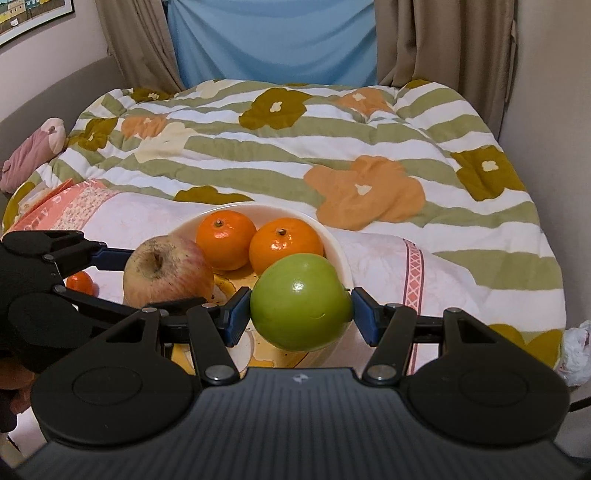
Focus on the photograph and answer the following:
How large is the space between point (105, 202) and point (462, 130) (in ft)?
3.097

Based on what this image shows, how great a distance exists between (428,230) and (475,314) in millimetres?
344

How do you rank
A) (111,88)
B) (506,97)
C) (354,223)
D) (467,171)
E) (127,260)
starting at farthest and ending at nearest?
(111,88) → (506,97) → (467,171) → (354,223) → (127,260)

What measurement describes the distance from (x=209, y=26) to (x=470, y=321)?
1.677 m

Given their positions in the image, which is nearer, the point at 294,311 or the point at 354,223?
the point at 294,311

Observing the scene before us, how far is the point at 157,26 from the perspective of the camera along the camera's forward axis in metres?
1.053

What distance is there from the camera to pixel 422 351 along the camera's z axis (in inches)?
7.25

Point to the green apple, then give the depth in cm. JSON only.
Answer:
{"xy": [301, 301], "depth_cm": 11.3}

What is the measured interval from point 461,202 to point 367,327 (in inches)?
22.03

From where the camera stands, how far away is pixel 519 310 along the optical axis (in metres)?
0.343

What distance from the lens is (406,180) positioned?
0.589 meters

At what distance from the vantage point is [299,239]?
0.217 metres

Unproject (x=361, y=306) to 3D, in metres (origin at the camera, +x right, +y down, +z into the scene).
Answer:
(0.027, 0.034, 0.117)

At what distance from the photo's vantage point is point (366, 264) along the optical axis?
0.253m

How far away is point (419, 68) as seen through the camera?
0.861 meters

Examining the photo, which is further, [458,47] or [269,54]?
[269,54]

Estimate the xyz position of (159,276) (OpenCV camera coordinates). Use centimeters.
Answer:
(-9.8, 3.3, 17.3)

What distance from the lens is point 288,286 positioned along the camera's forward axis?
11.7cm
